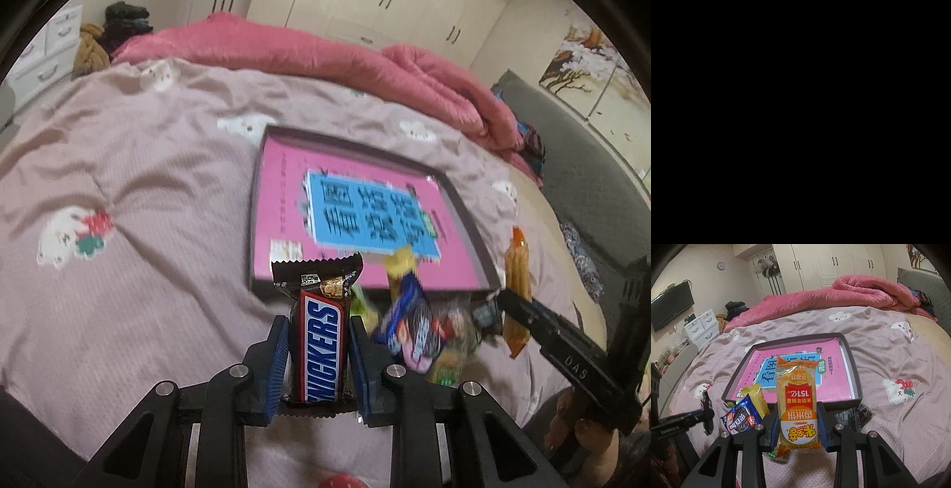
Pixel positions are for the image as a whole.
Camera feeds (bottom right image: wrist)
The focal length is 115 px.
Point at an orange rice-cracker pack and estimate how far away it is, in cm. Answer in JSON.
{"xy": [798, 403], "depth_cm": 10.0}
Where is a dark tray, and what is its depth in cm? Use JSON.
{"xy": [854, 379], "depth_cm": 21.2}
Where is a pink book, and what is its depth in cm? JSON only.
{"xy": [835, 382], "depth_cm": 23.1}
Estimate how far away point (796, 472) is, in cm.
12.7
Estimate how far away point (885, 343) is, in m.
0.252
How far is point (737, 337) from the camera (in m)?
0.549
